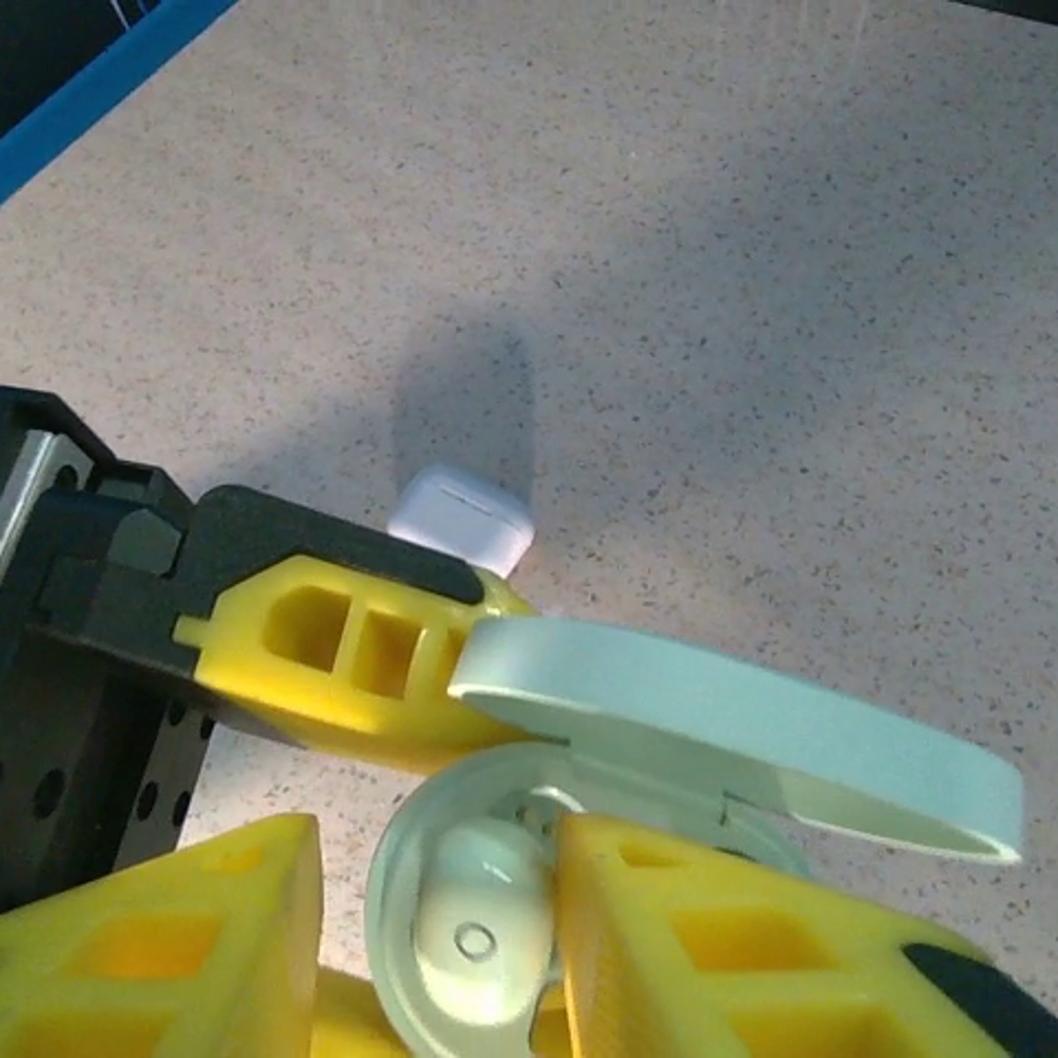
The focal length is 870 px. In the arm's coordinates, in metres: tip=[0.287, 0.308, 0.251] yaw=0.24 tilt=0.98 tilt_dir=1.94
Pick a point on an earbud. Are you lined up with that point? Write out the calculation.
Earbud: pixel (477, 924)
Spot straight below the gripper: (439, 860)
Error right in the image ≈ 0.003 m
Error up in the image ≈ -0.007 m
Image right, in the arm's axes = (cos(yaw), sin(yaw)) = (cos(0.24), sin(0.24)) = (0.971, 0.238)
Image up, in the arm's axes = (-sin(yaw), cos(yaw)) = (-0.238, 0.971)
Move = error right * image right + error up * image up = 0.003 * (0.971, 0.238) + (-0.007) * (-0.238, 0.971) = (0.005, -0.006) m
Goal = tip + move = (0.287, 0.308) + (0.005, -0.006) = (0.292, 0.302) m
Distance to move = sqrt(0.005^2 + (-0.006)^2) = 0.008 m
Lined up (within 0.02 m)? 0.008 < 0.02, so yes
